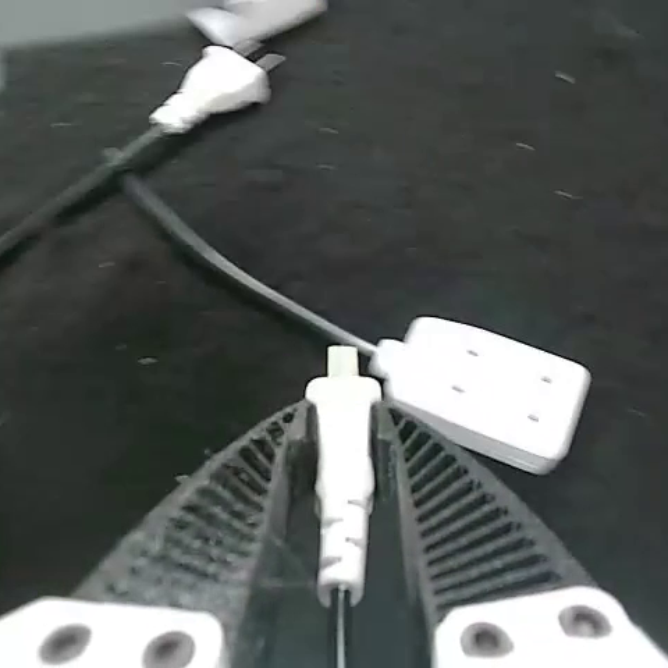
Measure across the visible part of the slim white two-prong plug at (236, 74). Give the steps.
Physical span ≈ 4.8 cm
Edge pixels: (164, 101), (282, 57)
Apparent span = √((282 - 164)² + (101 - 57)²) = 126 px
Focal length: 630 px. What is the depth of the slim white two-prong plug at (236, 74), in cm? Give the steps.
Distance from the camera = focal length × physical span / apparent span = 630 × 4.8 / 126 = 24.0 cm
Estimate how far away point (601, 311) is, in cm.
20.1
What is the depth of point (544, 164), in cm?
22.7
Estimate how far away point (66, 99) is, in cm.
23.3
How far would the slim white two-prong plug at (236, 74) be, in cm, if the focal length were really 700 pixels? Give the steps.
Distance from the camera = focal length × physical span / apparent span = 700 × 4.8 / 126 = 26.7 cm
